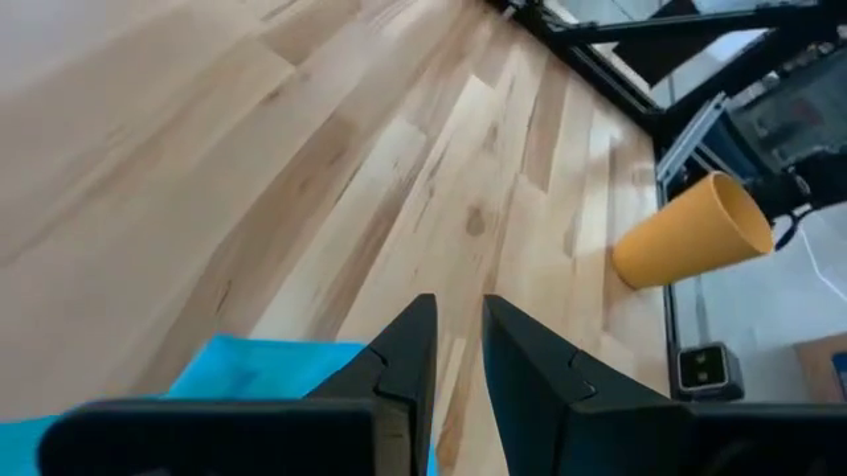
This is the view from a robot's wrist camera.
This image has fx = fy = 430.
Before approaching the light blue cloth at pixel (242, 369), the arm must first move 10.3 cm to the left and 7.9 cm down.
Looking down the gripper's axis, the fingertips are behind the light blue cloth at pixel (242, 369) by 8.3 cm.
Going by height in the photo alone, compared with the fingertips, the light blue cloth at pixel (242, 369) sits lower.
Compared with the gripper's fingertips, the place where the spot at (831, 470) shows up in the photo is lower.
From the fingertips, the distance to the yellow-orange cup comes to 36.1 cm.
